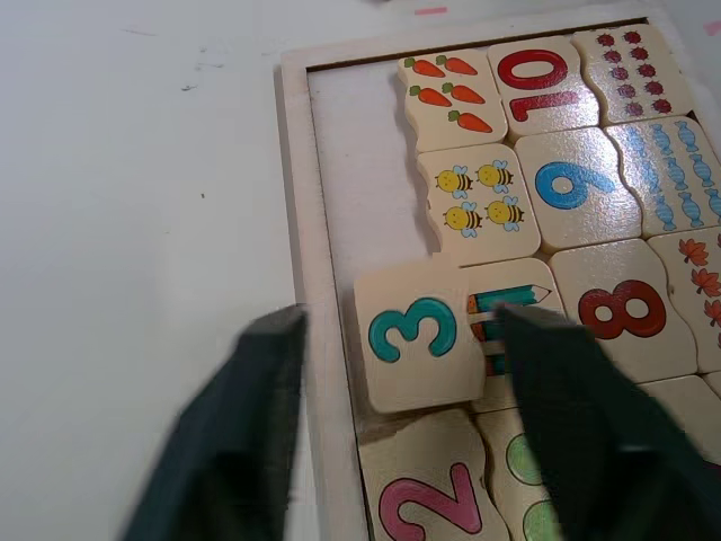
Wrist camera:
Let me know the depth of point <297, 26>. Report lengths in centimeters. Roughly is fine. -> 15 cm
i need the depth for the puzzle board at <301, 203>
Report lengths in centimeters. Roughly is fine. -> 13 cm
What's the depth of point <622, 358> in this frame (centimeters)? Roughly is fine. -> 11 cm
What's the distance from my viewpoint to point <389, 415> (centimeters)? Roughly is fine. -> 11 cm
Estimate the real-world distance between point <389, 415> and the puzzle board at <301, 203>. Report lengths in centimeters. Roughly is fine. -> 6 cm
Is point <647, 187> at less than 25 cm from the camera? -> yep
